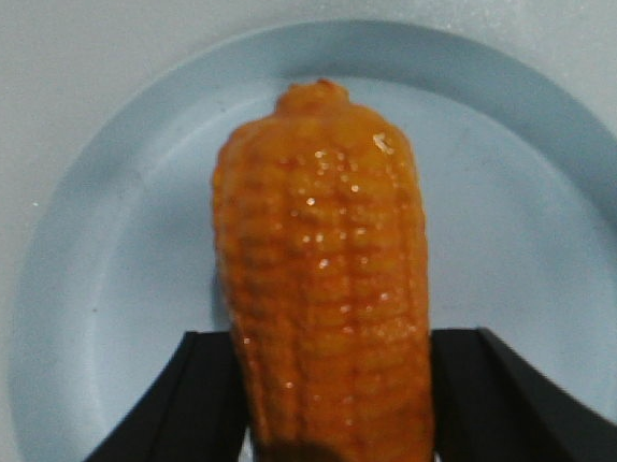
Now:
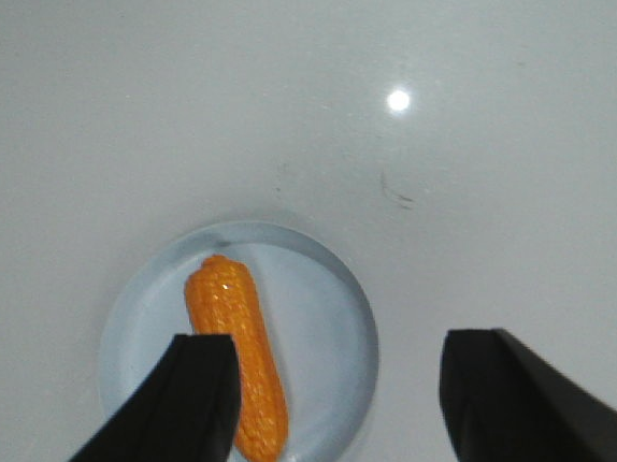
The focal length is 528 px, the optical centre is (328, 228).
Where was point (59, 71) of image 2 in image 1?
out of view
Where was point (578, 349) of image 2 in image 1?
out of view
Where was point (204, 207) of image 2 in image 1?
out of view
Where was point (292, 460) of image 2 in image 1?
out of view
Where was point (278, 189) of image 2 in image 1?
out of view
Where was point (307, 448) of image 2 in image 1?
out of view
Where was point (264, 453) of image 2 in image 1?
out of view
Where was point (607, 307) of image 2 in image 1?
out of view
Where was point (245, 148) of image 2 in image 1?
out of view
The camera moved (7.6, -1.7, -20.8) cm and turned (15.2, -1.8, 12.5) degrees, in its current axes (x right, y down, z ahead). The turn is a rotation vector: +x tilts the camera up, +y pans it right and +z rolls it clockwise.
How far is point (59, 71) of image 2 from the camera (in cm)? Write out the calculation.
In image 1: out of view, so can't triangulate
Depth ≈ 41.2 cm
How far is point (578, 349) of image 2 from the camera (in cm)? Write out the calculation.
In image 1: out of view, so can't triangulate
Depth ≈ 34.5 cm
